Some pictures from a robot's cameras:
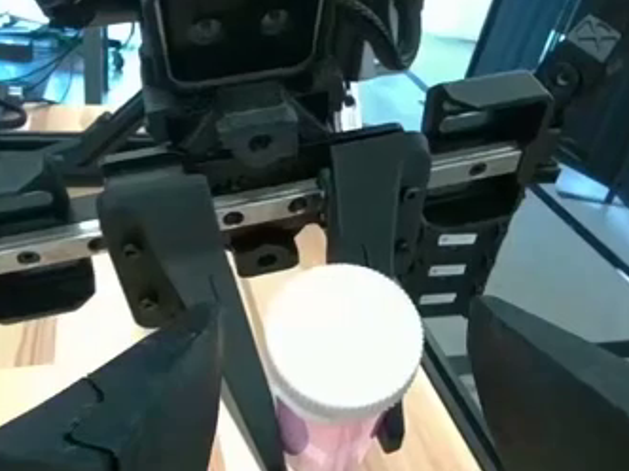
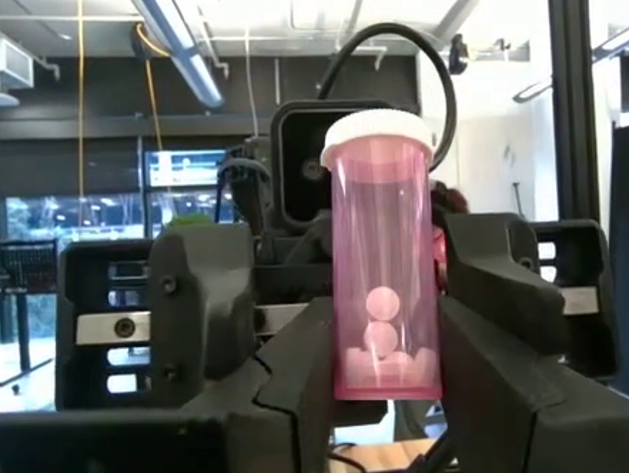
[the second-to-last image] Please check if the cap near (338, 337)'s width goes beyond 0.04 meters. no
